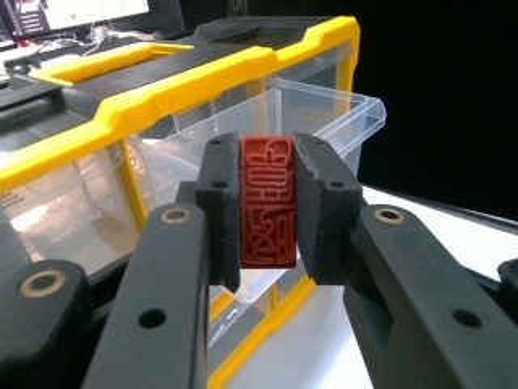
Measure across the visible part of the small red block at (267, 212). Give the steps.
True span ≈ 4.1 cm
Opposite edges: (267, 136), (267, 268)
Span in the image = 268 − 136 = 132 px
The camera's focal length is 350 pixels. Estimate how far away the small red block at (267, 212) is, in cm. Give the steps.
Distance from the camera = focal length × true span / span in the image = 350 × 4.1 / 132 = 10.9 cm
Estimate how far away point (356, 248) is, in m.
0.079
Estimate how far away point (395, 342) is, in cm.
6.2
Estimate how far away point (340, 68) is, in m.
0.338
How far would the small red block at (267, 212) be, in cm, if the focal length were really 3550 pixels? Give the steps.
Distance from the camera = focal length × true span / span in the image = 3550 × 4.1 / 132 = 110.3 cm
